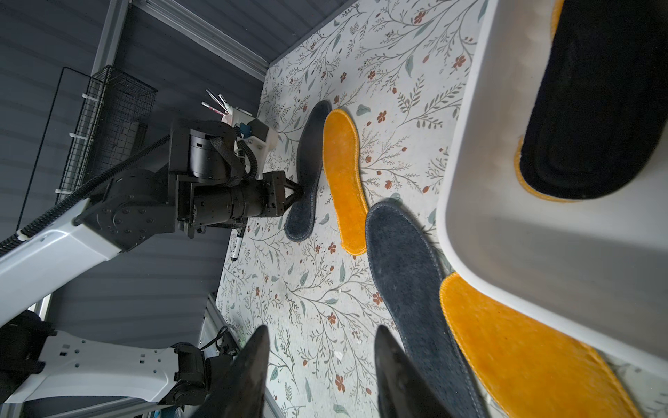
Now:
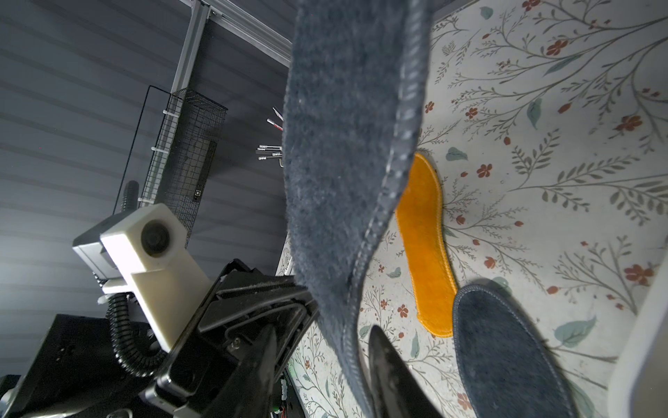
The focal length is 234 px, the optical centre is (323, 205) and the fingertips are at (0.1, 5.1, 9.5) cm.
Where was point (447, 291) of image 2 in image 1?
[362, 216]
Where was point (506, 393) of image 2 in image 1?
[401, 274]
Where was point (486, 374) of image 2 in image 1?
[388, 267]
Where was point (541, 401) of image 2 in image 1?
[421, 269]
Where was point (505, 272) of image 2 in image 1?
[398, 188]
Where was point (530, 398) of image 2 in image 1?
[415, 271]
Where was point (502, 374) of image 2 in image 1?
[398, 262]
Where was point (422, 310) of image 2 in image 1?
[344, 238]
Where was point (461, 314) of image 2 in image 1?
[370, 228]
